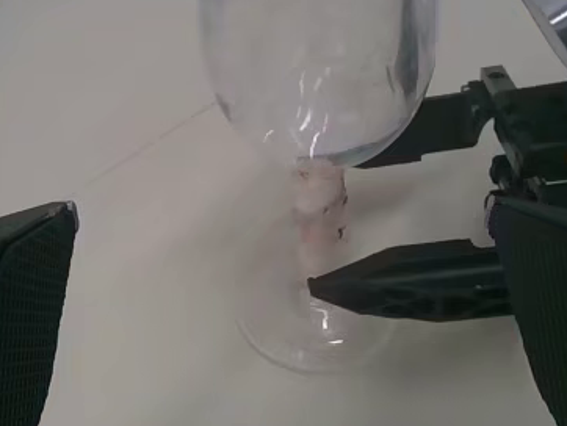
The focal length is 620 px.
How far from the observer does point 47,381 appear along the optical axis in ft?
0.280

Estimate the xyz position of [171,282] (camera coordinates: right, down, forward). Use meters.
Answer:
(-0.048, 0.030, 0.264)

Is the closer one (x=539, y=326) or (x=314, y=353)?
(x=539, y=326)

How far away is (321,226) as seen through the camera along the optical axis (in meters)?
0.227

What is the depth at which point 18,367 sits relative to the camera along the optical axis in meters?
0.074

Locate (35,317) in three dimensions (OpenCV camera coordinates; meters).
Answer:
(-0.033, 0.014, 0.081)

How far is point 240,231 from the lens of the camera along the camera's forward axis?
28.6cm

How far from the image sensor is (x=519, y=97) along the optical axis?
223mm

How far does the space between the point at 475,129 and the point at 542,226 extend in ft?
0.575

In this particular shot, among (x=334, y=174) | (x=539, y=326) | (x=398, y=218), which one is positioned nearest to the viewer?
(x=539, y=326)

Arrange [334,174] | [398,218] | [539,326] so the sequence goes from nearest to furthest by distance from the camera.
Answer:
[539,326] → [334,174] → [398,218]

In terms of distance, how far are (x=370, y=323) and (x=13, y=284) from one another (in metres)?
0.190

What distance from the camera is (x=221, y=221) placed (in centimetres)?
29.0

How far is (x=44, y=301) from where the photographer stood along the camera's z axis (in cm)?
8.4

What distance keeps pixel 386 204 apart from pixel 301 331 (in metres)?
0.080

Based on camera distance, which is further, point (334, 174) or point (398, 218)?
point (398, 218)

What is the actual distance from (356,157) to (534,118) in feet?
0.224

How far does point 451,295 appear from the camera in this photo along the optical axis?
19.2 cm

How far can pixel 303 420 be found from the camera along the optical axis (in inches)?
8.67

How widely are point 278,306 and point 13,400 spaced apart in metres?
0.186

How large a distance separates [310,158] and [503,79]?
0.344ft

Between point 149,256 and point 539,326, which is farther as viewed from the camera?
point 149,256

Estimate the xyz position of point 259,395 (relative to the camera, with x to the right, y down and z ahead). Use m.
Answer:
(-0.009, 0.066, 0.227)
